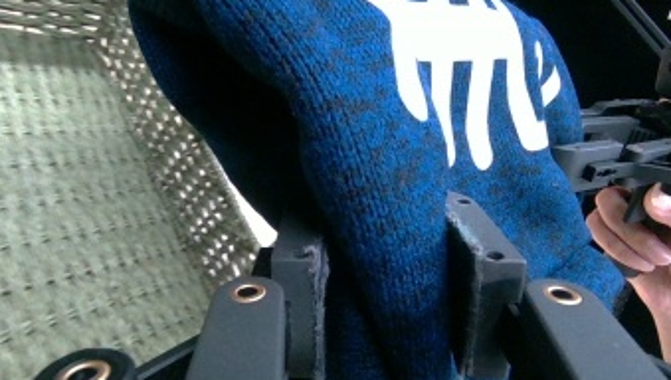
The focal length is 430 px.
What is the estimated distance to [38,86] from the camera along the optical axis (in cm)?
30.0

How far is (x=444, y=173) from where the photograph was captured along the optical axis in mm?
97

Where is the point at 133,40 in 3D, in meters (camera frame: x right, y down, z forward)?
(-0.146, -0.108, 0.313)

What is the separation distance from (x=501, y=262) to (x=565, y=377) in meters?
0.023

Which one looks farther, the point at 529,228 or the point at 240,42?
the point at 529,228

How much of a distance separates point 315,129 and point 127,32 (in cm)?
29.9

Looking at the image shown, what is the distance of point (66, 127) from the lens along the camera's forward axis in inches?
11.63

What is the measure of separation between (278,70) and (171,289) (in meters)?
0.239

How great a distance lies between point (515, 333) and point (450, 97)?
0.288 ft

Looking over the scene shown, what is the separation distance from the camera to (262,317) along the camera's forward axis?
0.066 m

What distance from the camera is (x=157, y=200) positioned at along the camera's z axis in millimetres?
309

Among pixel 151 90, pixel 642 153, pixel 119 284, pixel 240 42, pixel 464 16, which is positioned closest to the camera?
pixel 240 42

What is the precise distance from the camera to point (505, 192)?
165 mm

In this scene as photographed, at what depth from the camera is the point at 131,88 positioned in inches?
12.79

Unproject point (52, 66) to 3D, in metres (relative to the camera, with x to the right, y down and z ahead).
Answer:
(-0.206, -0.090, 0.315)

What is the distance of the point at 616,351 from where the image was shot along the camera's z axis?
2.26 inches

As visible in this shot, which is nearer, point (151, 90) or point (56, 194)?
point (56, 194)

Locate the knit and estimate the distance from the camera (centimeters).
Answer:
[386,287], 8.2 centimeters
